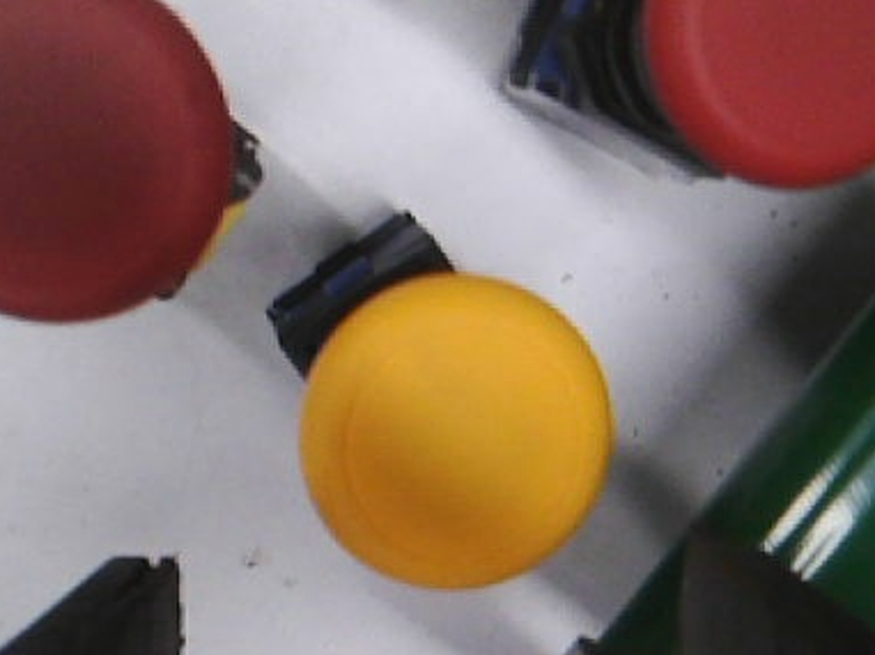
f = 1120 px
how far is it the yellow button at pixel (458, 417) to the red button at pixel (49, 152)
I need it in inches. 2 inches
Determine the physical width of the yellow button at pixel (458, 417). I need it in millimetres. 37 millimetres
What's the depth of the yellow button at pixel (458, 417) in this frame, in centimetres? 13 centimetres
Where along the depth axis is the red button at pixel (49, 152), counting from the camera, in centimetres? 12 centimetres
